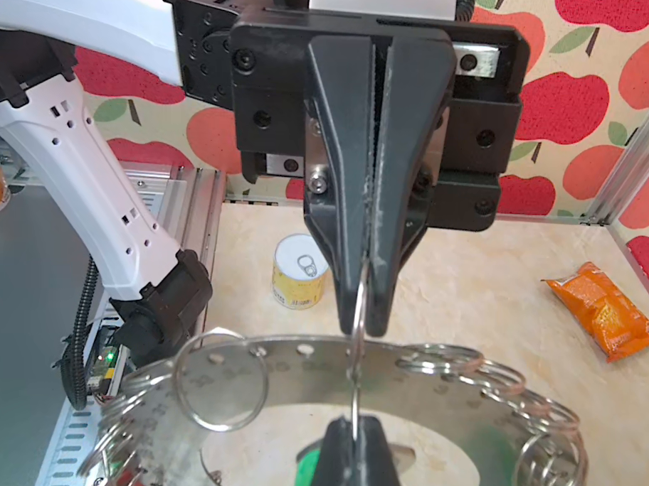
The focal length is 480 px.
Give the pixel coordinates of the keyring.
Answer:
[223,382]

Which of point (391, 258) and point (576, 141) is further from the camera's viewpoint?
point (576, 141)

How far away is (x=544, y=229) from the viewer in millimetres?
844

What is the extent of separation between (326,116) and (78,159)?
1.153 ft

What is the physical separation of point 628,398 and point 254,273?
1.738ft

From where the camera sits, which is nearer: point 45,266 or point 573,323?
point 45,266

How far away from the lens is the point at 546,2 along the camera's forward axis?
2.046ft

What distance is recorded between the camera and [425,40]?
0.463ft

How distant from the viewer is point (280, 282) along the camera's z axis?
64.6 centimetres

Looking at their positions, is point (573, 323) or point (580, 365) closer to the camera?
point (580, 365)

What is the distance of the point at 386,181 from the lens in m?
0.12

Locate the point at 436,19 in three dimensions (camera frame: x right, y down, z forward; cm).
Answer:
(4.2, -7.8, 16.7)

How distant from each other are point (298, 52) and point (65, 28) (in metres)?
0.22

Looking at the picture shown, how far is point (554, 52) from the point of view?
2.233ft

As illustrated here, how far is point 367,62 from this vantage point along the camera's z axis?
135mm

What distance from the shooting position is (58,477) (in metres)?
0.51

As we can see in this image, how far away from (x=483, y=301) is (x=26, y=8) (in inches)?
25.19

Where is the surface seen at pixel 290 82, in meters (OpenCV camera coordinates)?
(-0.011, -0.051, 0.155)
